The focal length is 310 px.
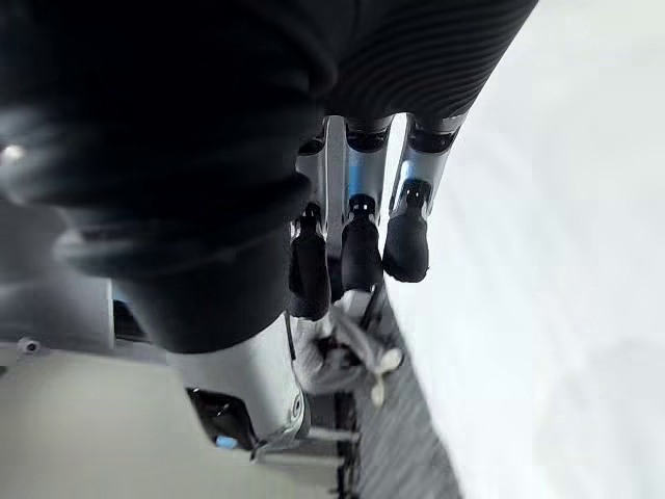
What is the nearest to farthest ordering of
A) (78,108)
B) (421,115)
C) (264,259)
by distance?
(78,108) → (264,259) → (421,115)

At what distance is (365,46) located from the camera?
0.061m

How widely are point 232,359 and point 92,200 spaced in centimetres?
4.4

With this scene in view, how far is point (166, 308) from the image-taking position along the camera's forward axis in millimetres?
60

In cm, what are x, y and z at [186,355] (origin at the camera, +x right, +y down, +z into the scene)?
(-3.1, 2.1, 7.0)

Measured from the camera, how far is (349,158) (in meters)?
0.125

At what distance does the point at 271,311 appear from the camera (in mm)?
70

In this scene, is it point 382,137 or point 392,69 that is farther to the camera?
point 382,137

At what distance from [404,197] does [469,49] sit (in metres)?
0.067

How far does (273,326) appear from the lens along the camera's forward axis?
0.074m

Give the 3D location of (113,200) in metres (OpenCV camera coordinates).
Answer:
(-0.030, -0.009, 0.045)

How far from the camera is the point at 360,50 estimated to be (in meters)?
0.061

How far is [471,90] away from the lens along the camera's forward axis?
80mm

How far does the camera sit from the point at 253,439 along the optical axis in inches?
3.73

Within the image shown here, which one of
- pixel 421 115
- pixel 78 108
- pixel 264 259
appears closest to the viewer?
pixel 78 108

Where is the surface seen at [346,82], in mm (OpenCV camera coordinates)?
(5, -39, 68)

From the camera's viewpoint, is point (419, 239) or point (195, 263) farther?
point (419, 239)

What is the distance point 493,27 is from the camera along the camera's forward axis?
63mm

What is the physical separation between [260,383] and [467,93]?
0.092m

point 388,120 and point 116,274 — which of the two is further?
point 388,120

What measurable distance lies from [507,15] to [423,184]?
2.84 inches
